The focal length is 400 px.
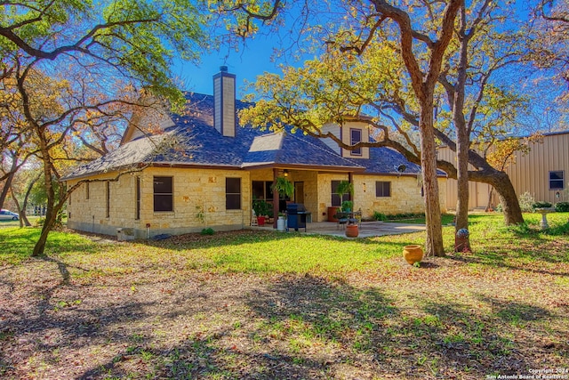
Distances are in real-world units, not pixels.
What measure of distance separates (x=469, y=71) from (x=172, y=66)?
9.57 metres

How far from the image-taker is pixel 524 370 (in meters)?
3.50

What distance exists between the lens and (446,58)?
1252 centimetres

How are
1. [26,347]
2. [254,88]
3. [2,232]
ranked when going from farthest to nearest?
[2,232] > [254,88] > [26,347]

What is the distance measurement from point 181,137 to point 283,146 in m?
4.88

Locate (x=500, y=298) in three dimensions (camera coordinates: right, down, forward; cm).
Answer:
(317, 159, 579)

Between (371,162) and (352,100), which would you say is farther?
(371,162)

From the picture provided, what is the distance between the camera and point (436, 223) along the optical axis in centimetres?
909

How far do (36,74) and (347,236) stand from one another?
11.7m

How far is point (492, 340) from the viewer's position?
4.19 m

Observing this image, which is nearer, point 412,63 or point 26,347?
point 26,347

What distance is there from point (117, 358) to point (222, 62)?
746 centimetres

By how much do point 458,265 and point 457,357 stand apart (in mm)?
4876

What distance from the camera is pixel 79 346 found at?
4324mm

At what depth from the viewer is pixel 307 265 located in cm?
870

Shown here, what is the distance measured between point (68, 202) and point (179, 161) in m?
13.0

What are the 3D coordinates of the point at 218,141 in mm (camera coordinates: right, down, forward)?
(-2895, -2137, 17281)

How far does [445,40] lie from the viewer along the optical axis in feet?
28.3

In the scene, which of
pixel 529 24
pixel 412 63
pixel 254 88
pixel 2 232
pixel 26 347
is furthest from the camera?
pixel 2 232

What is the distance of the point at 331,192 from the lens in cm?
1944

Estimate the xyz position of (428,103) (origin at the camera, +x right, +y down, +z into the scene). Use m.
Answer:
(3.27, -1.95, 8.94)

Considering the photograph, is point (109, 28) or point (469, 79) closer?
point (109, 28)

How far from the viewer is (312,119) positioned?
14.3 metres
